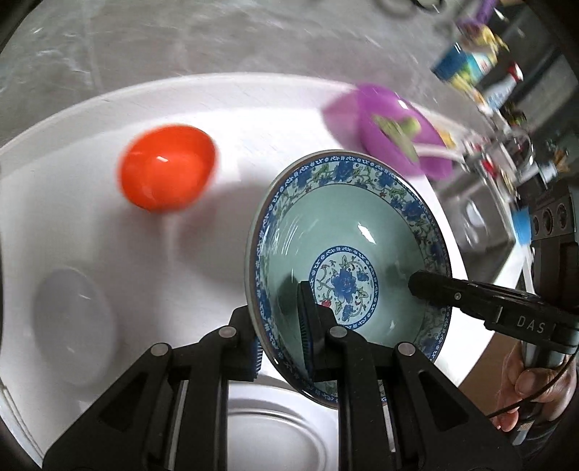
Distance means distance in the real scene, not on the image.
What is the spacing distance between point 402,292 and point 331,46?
0.312m

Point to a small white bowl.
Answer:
(72, 322)

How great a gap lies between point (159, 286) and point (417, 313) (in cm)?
24.6

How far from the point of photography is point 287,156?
331mm

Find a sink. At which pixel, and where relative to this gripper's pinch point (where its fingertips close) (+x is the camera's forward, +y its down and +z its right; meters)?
(474, 217), offset (0.753, -0.125, 1.007)

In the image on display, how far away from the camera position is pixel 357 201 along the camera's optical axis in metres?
0.161

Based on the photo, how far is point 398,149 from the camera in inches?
12.36

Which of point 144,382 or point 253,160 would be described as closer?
point 144,382

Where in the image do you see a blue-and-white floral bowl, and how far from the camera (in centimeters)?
(362, 250), 16.5 centimeters

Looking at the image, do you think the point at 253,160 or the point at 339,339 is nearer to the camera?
the point at 339,339

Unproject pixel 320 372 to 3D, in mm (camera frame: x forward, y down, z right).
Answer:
(69, 50, 12)

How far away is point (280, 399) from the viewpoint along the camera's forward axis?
0.188 metres

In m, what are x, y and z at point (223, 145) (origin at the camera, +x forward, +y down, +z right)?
(0.302, -0.131, -0.094)

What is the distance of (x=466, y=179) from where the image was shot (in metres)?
0.815

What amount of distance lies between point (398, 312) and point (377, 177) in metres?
0.105

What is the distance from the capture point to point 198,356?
2.52 inches

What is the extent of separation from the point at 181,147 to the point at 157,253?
0.460ft

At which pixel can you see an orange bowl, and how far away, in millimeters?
(167, 167), 249 millimeters

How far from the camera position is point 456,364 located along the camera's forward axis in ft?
0.944

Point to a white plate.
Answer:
[275, 435]

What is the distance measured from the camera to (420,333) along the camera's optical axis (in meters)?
0.130

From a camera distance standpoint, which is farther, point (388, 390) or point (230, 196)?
point (230, 196)
